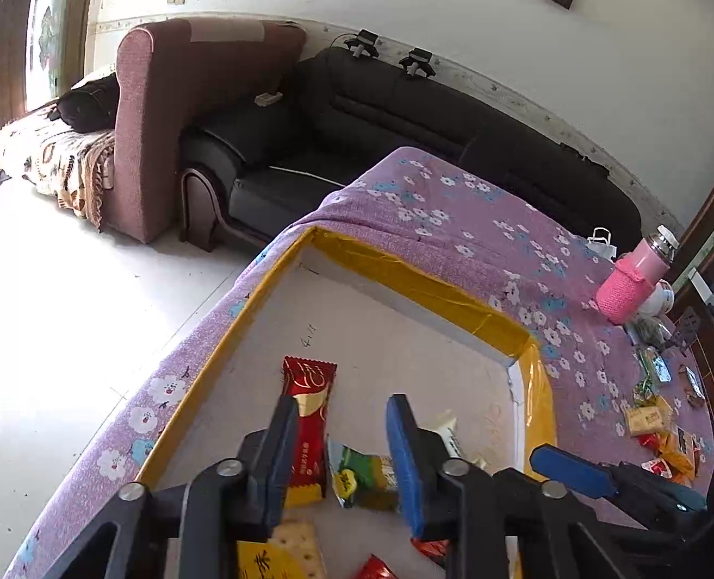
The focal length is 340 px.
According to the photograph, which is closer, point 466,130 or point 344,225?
point 344,225

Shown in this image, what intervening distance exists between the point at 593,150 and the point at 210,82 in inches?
68.87

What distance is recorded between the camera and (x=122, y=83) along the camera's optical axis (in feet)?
2.450

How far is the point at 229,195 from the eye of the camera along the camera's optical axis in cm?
112.1

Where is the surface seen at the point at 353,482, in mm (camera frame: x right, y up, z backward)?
(-1, -92, -143)

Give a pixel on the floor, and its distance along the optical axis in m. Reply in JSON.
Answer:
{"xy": [59, 341], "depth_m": 0.803}

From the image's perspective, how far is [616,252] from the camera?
127.6cm

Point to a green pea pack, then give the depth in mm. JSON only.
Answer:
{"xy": [364, 475], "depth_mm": 150}

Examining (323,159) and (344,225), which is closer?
(344,225)

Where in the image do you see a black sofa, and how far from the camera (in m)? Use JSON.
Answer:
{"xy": [412, 124], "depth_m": 1.307}

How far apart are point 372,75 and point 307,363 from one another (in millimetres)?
1442

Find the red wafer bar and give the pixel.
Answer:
(306, 428)

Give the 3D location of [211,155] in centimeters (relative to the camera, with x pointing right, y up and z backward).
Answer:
(-50.9, 48.8, -104.9)

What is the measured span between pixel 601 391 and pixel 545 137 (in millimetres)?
1461

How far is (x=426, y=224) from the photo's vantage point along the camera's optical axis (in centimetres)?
40.6

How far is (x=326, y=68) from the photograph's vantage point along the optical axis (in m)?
1.264

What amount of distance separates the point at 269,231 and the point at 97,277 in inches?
28.66

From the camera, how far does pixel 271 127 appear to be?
119.3 cm

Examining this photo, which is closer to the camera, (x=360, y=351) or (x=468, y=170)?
(x=360, y=351)

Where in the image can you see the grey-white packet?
[445, 434]

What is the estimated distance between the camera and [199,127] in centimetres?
102.7

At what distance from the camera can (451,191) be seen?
54.4cm

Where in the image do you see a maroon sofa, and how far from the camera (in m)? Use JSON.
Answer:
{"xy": [185, 98], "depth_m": 0.929}
